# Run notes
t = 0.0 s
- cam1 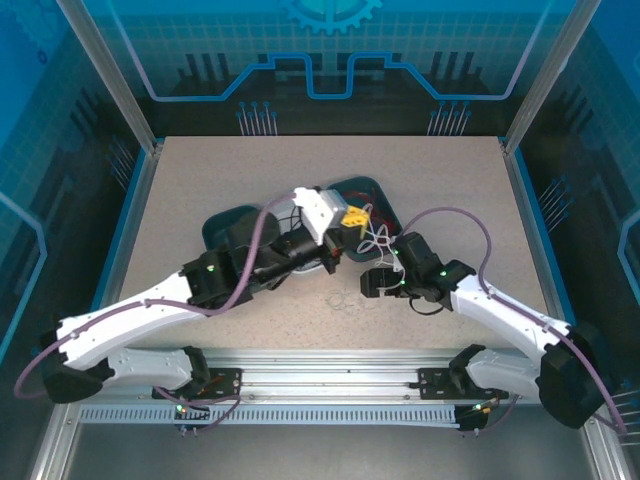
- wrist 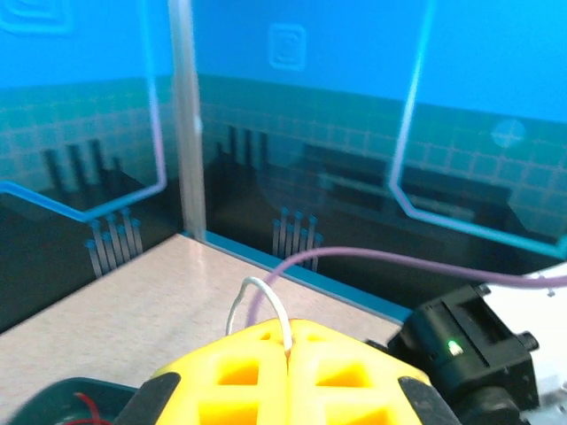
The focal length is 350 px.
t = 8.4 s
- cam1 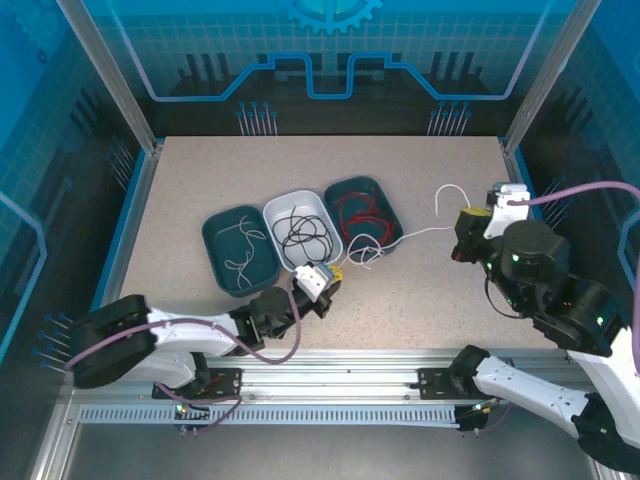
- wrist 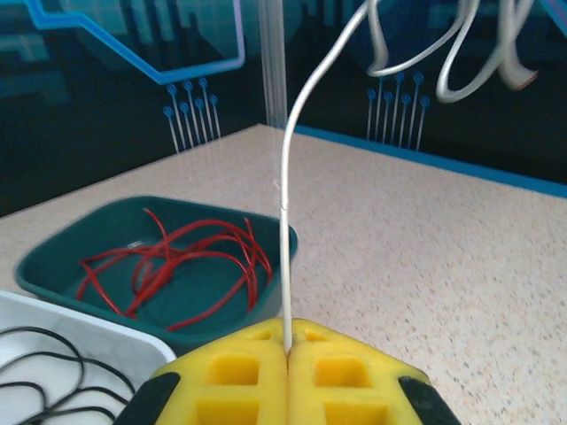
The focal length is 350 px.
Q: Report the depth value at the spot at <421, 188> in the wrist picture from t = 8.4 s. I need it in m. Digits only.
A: 0.528
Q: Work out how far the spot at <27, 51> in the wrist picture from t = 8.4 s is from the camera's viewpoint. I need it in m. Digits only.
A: 0.488
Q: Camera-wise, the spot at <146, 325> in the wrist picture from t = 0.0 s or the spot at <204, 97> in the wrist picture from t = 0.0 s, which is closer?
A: spot at <146, 325> in the wrist picture from t = 0.0 s
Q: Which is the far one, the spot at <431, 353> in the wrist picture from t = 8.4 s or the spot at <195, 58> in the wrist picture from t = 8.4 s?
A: spot at <195, 58> in the wrist picture from t = 8.4 s
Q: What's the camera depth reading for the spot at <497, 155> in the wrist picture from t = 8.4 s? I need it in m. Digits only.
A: 0.579
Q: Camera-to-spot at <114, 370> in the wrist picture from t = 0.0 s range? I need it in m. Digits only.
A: 0.549
